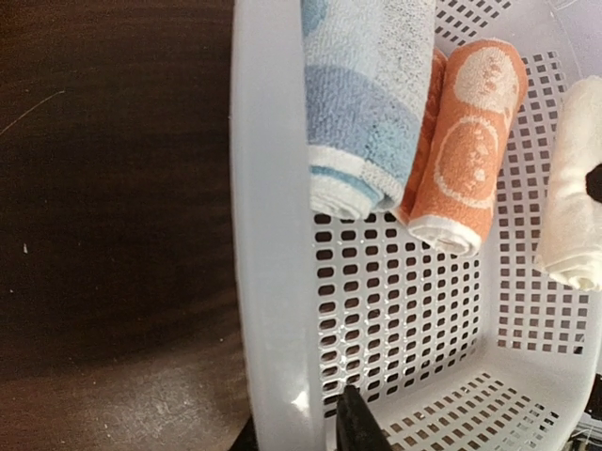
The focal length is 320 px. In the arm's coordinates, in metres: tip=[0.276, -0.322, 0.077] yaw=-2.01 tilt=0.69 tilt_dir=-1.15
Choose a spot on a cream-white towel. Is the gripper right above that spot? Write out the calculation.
Cream-white towel: at (569, 251)
Where the gripper would land: (248, 347)
Offset right in the picture ≈ 0.158 m
Offset up in the picture ≈ 0.048 m
Picture right, in the arm's axes = (cos(yaw), sin(yaw)) = (cos(-2.01), sin(-2.01)) = (-0.425, -0.905)
Picture up, in the arm's axes = (-sin(yaw), cos(yaw)) = (0.905, -0.425)
Move = offset right × picture right + offset up × picture up = 0.158 × (-0.425, -0.905) + 0.048 × (0.905, -0.425) = (-0.024, -0.163) m
New position = tip + move = (0.276, -0.322) + (-0.024, -0.163) = (0.252, -0.485) m
Distance to move = √((-0.024)² + (-0.163)²) = 0.165 m
Lined up (within 0.02 m)? 0.165 ≥ 0.02, so no
